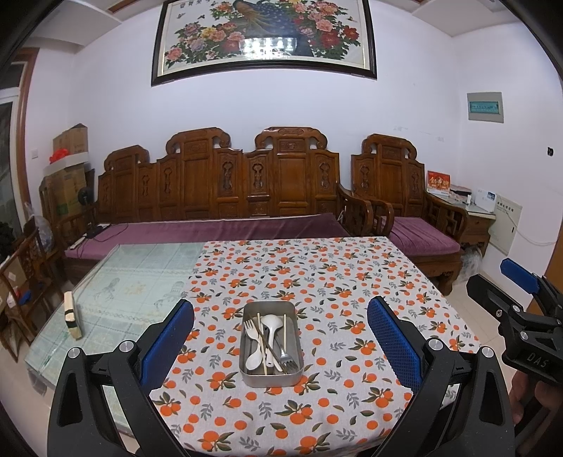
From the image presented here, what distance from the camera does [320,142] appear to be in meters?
1.459

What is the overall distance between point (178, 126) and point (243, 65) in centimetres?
68.7

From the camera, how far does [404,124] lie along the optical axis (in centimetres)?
141.0

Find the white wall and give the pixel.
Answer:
[105, 105]

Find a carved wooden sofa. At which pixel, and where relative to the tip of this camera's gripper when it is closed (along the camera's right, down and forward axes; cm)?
(225, 190), offset (-40.4, -39.3, 137.9)

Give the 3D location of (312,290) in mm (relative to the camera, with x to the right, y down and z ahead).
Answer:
(94, 154, 635)

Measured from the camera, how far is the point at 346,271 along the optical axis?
0.723m

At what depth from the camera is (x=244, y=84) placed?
128.6 centimetres

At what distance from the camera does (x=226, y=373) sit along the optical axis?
37.8cm

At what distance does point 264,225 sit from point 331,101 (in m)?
1.071

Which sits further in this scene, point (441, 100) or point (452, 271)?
point (441, 100)

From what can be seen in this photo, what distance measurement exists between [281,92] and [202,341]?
1.596 metres

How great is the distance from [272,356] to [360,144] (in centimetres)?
159.6

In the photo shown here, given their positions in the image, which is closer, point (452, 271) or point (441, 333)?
point (441, 333)

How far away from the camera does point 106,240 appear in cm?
119.2

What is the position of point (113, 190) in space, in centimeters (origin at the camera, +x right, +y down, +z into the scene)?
(-146.8, -43.0, 144.8)

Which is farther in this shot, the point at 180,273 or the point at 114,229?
the point at 114,229

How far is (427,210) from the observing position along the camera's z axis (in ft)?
4.922

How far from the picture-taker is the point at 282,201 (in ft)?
5.049
